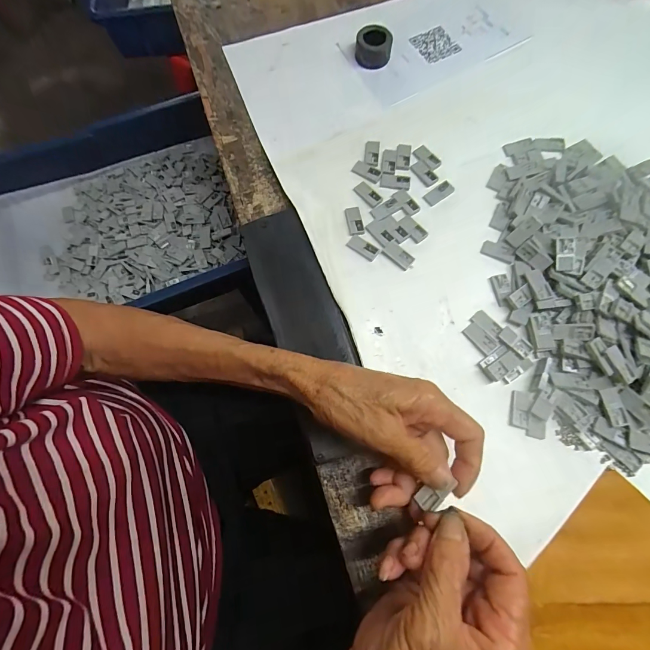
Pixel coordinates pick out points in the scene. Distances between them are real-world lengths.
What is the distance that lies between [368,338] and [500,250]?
14.7 cm

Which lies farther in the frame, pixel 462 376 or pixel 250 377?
pixel 462 376

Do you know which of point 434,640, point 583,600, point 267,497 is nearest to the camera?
point 434,640

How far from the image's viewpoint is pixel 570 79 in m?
0.370

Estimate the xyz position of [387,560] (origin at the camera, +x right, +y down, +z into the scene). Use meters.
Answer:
(0.035, 0.133, 0.191)

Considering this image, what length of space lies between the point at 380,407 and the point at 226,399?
7.33 inches

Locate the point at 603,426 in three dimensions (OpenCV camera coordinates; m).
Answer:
(0.214, 0.078, 0.259)

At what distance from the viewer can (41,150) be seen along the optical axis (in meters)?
0.515

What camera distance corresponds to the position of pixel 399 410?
20.0 cm

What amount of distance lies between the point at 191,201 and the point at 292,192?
9.74 inches

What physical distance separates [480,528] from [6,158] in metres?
0.744

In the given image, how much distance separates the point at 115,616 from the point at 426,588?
0.191 metres

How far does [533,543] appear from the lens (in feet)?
0.779

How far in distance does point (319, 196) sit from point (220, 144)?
4.75 inches

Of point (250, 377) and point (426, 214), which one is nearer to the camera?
point (250, 377)

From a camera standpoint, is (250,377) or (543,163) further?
(543,163)

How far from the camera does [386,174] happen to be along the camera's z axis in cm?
32.8

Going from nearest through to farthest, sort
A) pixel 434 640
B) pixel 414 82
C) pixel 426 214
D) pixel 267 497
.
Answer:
pixel 434 640 → pixel 426 214 → pixel 414 82 → pixel 267 497

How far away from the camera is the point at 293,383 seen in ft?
0.705

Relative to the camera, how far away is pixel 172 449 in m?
0.291

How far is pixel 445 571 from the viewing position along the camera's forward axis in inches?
6.67

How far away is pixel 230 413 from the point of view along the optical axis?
328 millimetres

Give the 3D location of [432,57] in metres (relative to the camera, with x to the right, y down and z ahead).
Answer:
(0.119, -0.296, 0.374)
